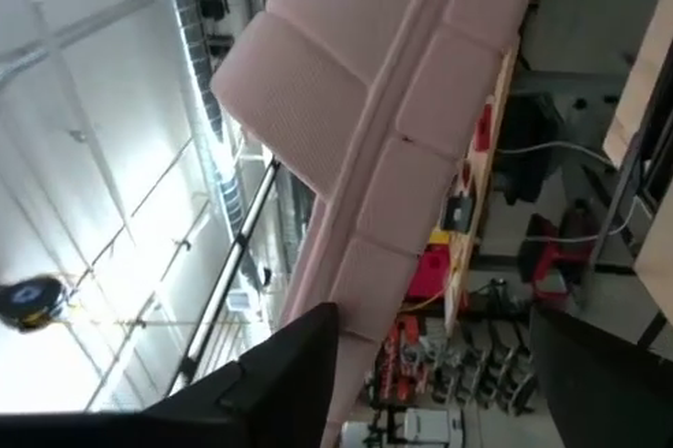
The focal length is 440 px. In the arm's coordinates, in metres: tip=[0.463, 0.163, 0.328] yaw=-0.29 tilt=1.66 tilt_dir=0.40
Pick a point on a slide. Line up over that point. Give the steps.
Slide: pixel (371, 164)
Spot straight below the gripper: (440, 327)
Offset right in the image ≈ 0.024 m, after correcting for the viewing angle (in raw pixels, the point is left of the landing spot)
Offset up in the image ≈ -0.030 m, after correcting for the viewing angle (in raw pixels, the point is above the landing spot)
Image right, in the arm's axes = (cos(yaw), sin(yaw)) = (cos(-0.29), sin(-0.29)) = (0.958, -0.286)
Image up, in the arm's axes = (-sin(yaw), cos(yaw)) = (0.286, 0.958)
Move = offset right * image right + offset up * image up = 0.024 * (0.958, -0.286) + (-0.030) * (0.286, 0.958) = (0.014, -0.036) m
Goal = tip + move = (0.463, 0.163) + (0.014, -0.036) = (0.477, 0.127) m
Length of the move = sqrt(0.014^2 + (-0.036)^2) = 0.039 m
Lined up already (within 0.02 m)? 0.039 >= 0.02, so no
